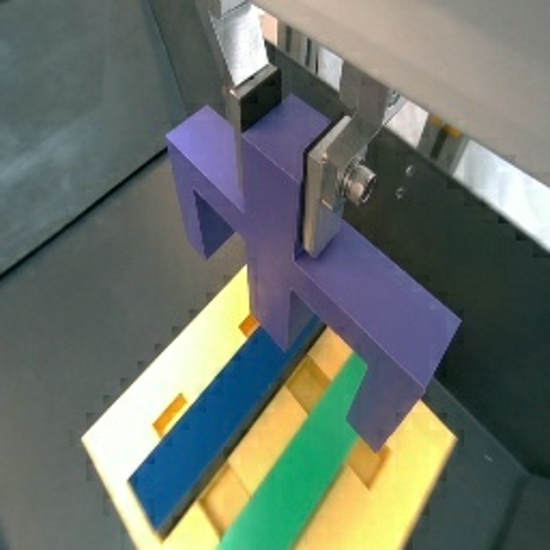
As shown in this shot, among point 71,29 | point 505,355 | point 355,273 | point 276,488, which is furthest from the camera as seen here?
point 71,29

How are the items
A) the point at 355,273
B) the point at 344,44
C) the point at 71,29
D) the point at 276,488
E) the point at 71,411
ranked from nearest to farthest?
the point at 344,44 → the point at 355,273 → the point at 276,488 → the point at 71,411 → the point at 71,29

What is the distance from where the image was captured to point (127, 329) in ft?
1.267

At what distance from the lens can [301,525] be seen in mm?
238

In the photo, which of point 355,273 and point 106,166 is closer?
point 355,273

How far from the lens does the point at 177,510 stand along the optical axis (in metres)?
0.247

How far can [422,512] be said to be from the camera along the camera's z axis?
0.314 m

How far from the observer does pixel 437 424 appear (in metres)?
0.295

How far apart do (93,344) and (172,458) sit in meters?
0.183

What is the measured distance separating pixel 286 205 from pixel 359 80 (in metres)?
0.042

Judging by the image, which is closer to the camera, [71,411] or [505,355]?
[505,355]

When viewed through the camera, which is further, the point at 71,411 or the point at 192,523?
the point at 71,411

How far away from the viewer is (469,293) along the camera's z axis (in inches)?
12.37

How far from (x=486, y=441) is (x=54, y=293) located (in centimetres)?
50.1

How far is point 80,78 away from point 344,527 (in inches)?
19.85

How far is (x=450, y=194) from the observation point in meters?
0.295

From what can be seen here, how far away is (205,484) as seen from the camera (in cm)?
27.0

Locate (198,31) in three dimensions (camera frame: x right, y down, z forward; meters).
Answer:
(-0.089, -0.232, 0.422)

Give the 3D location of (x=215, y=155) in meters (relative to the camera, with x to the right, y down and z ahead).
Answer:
(-0.028, -0.047, 0.176)

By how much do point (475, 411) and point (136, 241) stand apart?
425mm

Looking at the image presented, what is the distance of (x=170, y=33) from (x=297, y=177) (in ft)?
1.462

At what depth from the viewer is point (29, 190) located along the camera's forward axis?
16.62 inches

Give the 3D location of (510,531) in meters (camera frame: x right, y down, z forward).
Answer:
(0.219, 0.176, 0.303)
